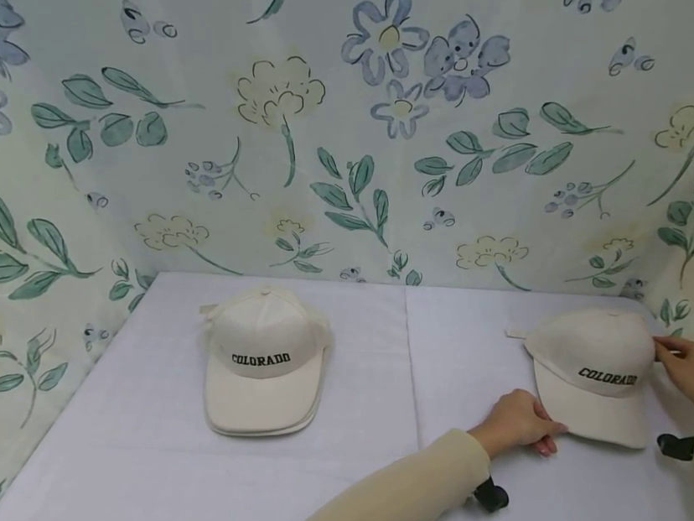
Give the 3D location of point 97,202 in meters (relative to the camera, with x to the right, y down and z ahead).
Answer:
(-0.414, -0.107, 0.674)

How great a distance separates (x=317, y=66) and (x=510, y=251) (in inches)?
18.93

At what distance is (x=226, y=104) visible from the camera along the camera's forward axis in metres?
0.548

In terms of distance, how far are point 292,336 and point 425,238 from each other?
317 mm

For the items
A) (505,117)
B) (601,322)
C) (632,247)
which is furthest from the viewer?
(632,247)

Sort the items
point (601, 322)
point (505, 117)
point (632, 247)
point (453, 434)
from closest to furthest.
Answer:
point (453, 434)
point (505, 117)
point (601, 322)
point (632, 247)

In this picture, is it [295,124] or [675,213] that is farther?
[675,213]

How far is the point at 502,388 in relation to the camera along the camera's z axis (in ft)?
2.062

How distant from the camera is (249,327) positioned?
550mm

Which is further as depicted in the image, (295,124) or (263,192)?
(263,192)

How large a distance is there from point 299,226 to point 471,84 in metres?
0.369

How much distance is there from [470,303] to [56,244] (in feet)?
2.293

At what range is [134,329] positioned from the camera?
0.703 m

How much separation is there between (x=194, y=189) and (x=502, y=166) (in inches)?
19.48

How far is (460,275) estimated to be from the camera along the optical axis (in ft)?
2.568

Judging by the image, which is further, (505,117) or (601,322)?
(601,322)

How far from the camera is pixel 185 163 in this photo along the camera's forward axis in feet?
2.028

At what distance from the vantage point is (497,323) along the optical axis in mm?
736

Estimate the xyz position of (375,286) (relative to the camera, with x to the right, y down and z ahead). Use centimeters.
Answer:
(5.9, 5.8, 80.6)

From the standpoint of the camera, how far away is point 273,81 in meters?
0.519

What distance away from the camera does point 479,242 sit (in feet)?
2.351

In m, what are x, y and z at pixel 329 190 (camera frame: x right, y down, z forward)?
(-0.029, -0.127, 0.646)

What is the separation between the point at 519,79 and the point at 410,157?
0.597 feet
